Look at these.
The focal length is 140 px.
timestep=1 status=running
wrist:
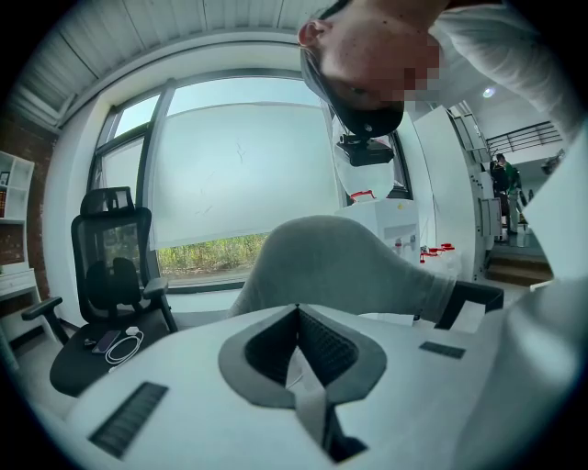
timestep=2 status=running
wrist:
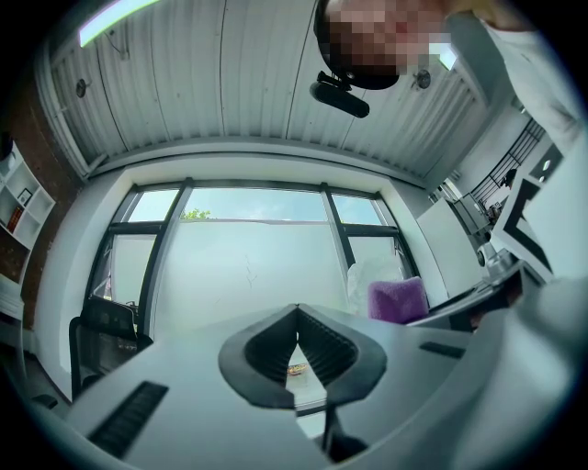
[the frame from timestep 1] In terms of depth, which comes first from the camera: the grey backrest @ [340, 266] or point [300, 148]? That would be the grey backrest @ [340, 266].
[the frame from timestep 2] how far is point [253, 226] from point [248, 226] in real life approx 1.7 inches
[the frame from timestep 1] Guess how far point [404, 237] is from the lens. Somewhere near 18.3 inches.
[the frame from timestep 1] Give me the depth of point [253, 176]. About 39.2 inches from the camera.
